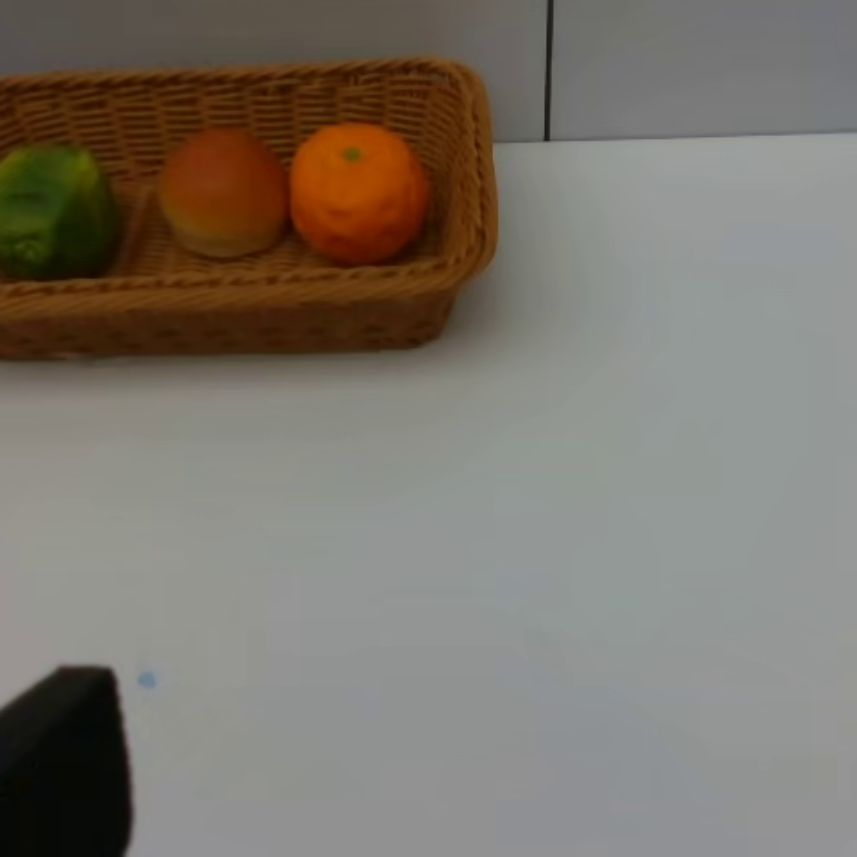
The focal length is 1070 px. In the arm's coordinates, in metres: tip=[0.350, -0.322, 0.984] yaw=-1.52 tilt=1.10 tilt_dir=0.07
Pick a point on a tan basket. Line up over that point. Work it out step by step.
Tan basket: pixel (191, 307)
Spot straight below the gripper: below the picture
Offset right in the picture ≈ -0.147 m
Offset up in the picture ≈ 0.310 m
Picture right, in the arm's axes = (cos(yaw), sin(yaw)) = (cos(-1.52), sin(-1.52)) = (0.051, -0.999)
Picture up, in the arm's axes = (-sin(yaw), cos(yaw)) = (0.999, 0.051)
Move = offset right × picture right + offset up × picture up = -0.147 × (0.051, -0.999) + 0.310 × (0.999, 0.051) = (0.302, 0.163) m
Goal = tip + move = (0.350, -0.322) + (0.302, 0.163) = (0.652, -0.159) m
Length of the move = √(0.302² + 0.163²) = 0.343 m
Lined up before the move (within 0.02 m)? 0.343 ≥ 0.02, so no
